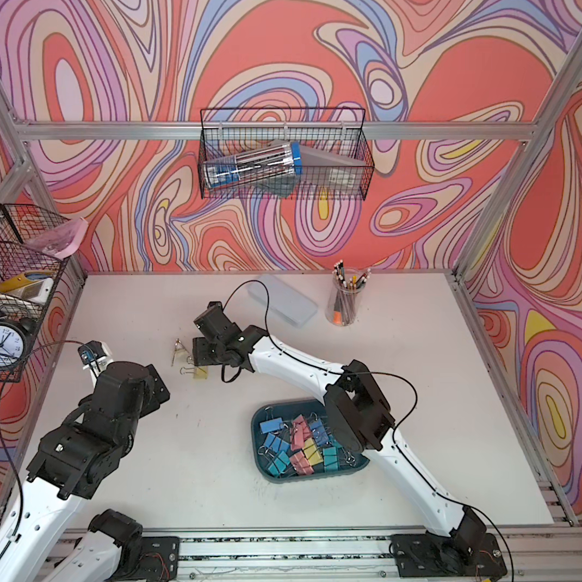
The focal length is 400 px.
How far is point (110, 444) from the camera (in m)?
0.51
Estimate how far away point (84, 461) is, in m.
0.46
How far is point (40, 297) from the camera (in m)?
0.73
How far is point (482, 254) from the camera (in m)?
1.17
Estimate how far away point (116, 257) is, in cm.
121.9
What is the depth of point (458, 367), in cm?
102.6
